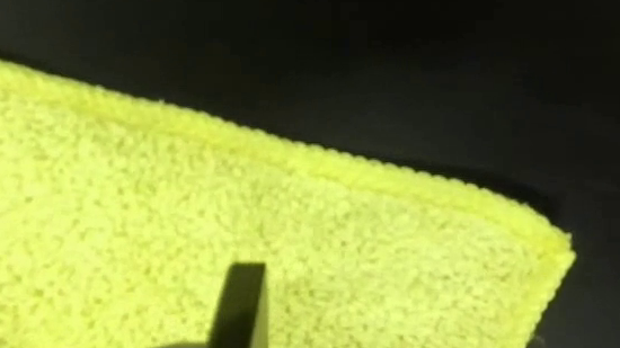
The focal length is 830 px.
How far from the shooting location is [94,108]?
16.1 centimetres

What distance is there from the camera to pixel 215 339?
5.04 inches

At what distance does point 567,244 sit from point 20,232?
11.1cm

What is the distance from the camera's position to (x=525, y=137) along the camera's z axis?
16.8 centimetres

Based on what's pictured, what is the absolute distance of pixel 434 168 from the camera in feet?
0.56

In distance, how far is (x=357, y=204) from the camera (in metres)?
0.17

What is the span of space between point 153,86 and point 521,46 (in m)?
0.07

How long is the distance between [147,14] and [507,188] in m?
0.08

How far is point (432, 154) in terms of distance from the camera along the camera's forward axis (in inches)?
6.65

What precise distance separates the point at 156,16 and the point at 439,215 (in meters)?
0.07

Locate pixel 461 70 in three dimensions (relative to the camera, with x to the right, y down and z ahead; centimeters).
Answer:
(3.0, -2.1, 16.3)

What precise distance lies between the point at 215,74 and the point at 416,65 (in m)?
0.04

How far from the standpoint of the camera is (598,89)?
0.17 metres

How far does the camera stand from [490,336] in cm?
17.8

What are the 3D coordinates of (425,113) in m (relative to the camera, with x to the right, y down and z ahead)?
(0.023, -0.012, 0.166)

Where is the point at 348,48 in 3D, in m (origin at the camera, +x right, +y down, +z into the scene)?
(0.008, -0.025, 0.162)

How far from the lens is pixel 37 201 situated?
6.47 inches
